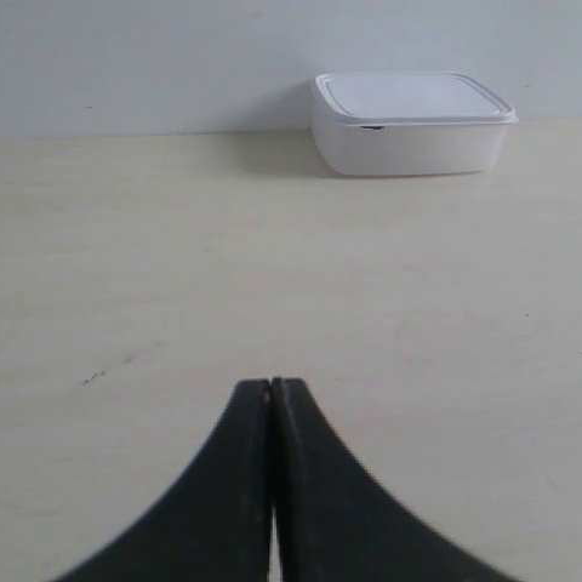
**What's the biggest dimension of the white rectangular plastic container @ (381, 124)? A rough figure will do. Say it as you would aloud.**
Nineteen centimetres

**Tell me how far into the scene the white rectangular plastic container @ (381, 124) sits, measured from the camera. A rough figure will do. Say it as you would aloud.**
Fifty-five centimetres

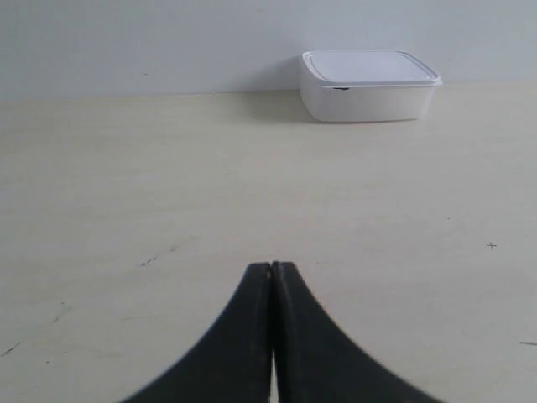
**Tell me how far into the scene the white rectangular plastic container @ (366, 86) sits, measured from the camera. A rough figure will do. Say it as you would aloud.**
Fifty-five centimetres

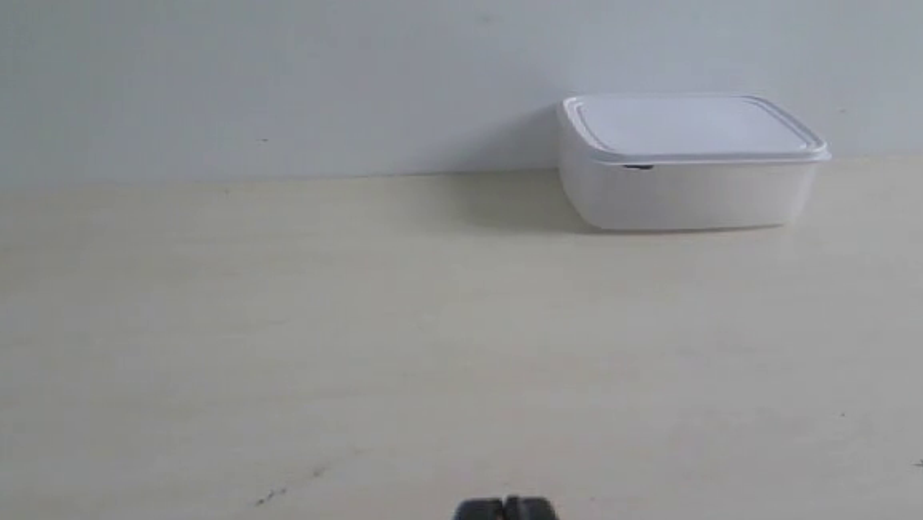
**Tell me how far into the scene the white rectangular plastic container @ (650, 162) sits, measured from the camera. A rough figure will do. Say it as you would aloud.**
Fifty-five centimetres

